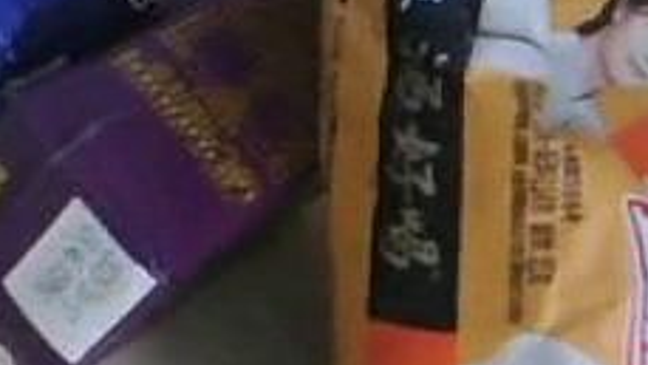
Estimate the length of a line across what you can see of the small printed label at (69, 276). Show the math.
True size: about 1.6 cm
Edge pixels: (37, 244), (117, 324)
Size in pixels = sqrt((117 - 37)^2 + (324 - 244)^2) = 113 px
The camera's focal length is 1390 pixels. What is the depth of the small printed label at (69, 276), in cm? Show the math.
Depth = focal length * true size / size in pixels = 1390 * 1.6 / 113 = 19.7 cm
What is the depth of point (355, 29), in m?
0.199
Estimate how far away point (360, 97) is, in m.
0.199
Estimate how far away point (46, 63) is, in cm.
20.5
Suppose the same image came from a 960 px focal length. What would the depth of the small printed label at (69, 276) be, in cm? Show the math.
Depth = focal length * true size / size in pixels = 960 * 1.6 / 113 = 13.6 cm
